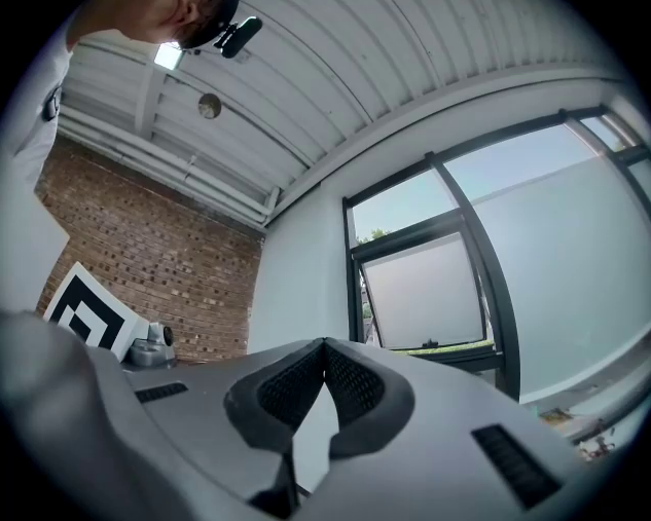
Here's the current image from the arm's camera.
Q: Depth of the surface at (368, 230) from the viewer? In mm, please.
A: 1380
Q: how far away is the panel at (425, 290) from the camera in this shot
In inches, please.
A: 39.5
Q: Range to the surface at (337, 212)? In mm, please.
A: 1430
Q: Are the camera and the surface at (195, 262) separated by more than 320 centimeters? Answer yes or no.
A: No.
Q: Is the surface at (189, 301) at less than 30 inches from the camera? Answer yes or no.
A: No.
